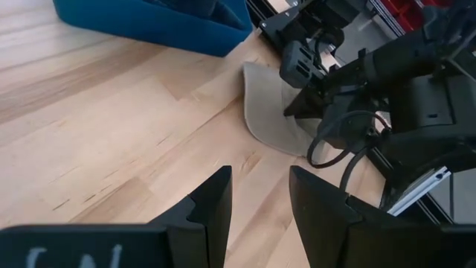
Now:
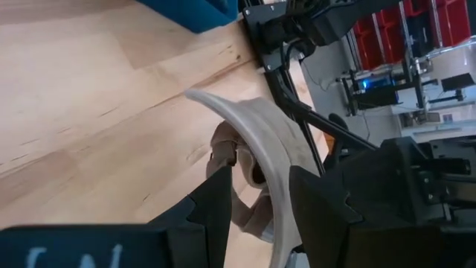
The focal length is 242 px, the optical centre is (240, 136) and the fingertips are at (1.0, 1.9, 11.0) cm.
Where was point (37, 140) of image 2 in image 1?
[115, 172]
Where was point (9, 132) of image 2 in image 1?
[95, 170]
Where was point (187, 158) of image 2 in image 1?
[243, 166]
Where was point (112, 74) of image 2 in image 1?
[161, 108]
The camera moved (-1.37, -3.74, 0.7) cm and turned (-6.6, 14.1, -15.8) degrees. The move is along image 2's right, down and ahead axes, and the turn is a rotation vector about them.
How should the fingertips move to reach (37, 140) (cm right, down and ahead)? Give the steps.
In image 1: (115, 172)
Lens distortion: small
Corrected for the turn = (115, 172) rotated by (6.6, -14.1, 15.8) degrees = (25, 97)
Disparity in y = 97 - 140 = -43 px
Pixels from centre = 97 - 136 = -39 px
Depth = (focal length * move down - pixels from centre * move ahead) / disparity = (242 * (-3.74) - (-39) * 0.7) / (-43) = (-905.08 - (-27.3)) / (-43) = -877.78 / (-43) = 20.4 cm
Right of the camera ≈ -17.3 cm
Down from the camera ≈ 0.3 cm
From the fingertips = (right, down, depth) - fingertips = (-17.3, 0.3, 20.4) - (1.0, 1.9, 11.0) = (-18.3, -1.6, 9.4) cm
Would the fingertips close on that exact spot? no
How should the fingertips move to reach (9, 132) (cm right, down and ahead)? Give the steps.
In image 1: (95, 170)
Lens distortion: small
Corrected for the turn = (95, 170) rotated by (6.6, -14.1, 15.8) degrees = (-2, 88)
Disparity in y = 88 - 132 = -44 px
Pixels from centre = 88 - 136 = -48 px
Depth = (focal length * move down - pixels from centre * move ahead) / disparity = (242 * (-3.74) - (-48) * 0.7) / (-44) = (-905.08 - (-33.6)) / (-44) = -871.48 / (-44) = 19.8 cm
Right of the camera ≈ -19.2 cm
Down from the camera ≈ -0.3 cm
From the fingertips = (right, down, depth) - fingertips = (-19.2, -0.3, 19.8) - (1.0, 1.9, 11.0) = (-20.2, -2.2, 8.8) cm
Would the fingertips close on that exact spot? no
